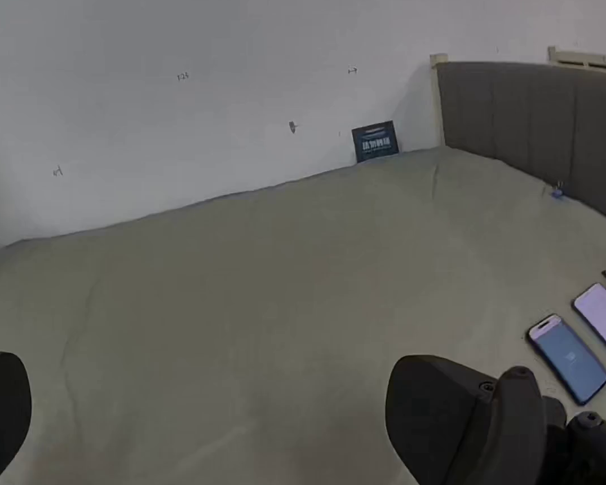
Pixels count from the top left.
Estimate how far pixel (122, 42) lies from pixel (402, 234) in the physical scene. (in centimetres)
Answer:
109 centimetres
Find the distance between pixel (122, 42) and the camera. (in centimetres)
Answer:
85 centimetres
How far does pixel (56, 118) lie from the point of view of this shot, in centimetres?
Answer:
91 centimetres
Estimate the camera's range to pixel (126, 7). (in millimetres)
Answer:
791 millimetres
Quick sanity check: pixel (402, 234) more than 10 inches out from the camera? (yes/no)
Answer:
Yes
